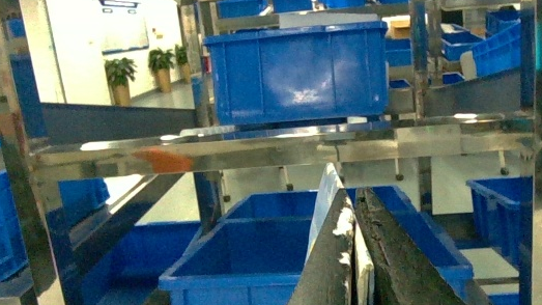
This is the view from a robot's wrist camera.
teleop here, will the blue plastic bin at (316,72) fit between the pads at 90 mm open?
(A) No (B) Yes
A
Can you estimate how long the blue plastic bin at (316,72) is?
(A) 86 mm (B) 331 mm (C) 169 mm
B
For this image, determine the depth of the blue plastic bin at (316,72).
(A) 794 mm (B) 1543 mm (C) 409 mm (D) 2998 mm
A
